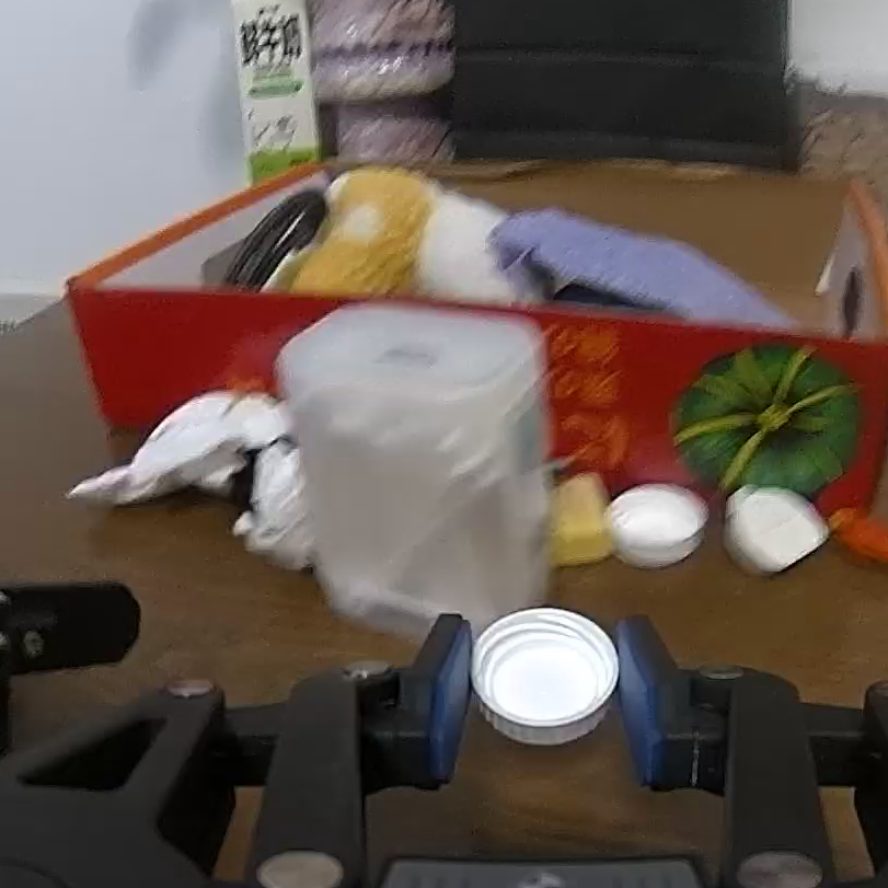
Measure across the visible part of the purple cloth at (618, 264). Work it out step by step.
Physical size ≈ 13.4 cm
Endpoints: (494, 232), (774, 305)
Size in pixels = √((774 - 494)² + (305 - 232)²) = 289 px
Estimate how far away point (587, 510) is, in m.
0.257
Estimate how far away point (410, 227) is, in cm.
36.2
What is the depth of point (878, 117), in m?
0.508
